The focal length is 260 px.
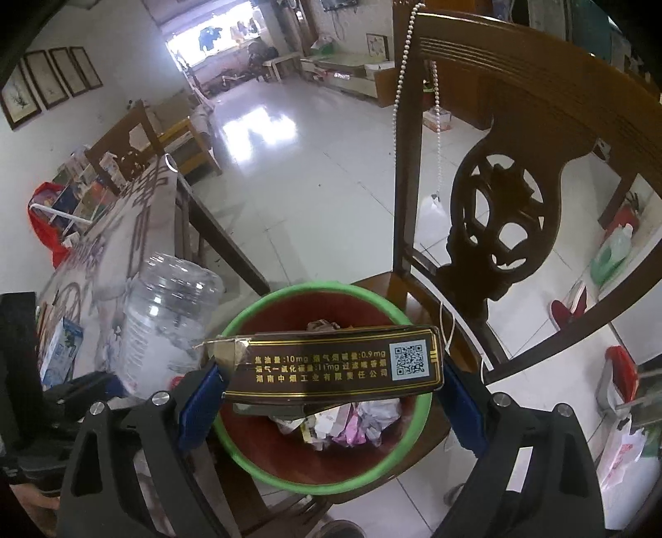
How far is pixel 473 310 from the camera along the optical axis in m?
0.399

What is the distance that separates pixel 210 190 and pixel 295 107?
4.672 feet

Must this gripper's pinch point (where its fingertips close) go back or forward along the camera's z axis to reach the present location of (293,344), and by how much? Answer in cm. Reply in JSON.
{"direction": "back", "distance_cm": 4.7}

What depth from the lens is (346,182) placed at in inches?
55.80

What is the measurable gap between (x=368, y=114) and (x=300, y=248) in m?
1.500

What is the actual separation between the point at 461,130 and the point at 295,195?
4.448 feet

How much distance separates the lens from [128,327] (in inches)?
4.54

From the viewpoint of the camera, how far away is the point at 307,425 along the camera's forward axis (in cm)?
34.4

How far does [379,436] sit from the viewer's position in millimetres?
291

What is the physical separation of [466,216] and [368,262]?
0.784m

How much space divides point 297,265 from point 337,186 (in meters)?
0.555

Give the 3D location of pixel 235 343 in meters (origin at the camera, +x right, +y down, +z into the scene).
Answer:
(-0.034, 0.023, 0.084)

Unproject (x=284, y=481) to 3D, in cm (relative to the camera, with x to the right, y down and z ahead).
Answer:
(-4.7, 20.2, 19.2)

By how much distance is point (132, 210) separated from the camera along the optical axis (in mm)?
422

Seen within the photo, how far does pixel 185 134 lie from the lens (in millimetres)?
1492

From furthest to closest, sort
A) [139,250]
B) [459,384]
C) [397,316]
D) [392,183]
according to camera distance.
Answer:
[392,183], [139,250], [397,316], [459,384]

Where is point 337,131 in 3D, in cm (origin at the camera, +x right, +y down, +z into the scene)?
(5.3, -116.6, 178.3)

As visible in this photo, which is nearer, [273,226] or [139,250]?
[139,250]

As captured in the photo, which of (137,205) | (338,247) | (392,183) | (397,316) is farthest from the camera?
(392,183)

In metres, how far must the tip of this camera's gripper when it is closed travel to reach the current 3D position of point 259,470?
0.189

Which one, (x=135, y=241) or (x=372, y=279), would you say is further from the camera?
(x=372, y=279)

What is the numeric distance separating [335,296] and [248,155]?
2.071 m

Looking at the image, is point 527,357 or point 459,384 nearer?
point 459,384

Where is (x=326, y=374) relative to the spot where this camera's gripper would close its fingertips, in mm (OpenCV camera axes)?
(-3, -6, -51)

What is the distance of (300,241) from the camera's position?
125.8 centimetres

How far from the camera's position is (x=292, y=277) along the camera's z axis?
1156mm

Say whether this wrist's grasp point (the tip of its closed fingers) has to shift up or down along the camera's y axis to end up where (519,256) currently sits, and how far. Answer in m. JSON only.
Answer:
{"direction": "up", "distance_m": 0.065}
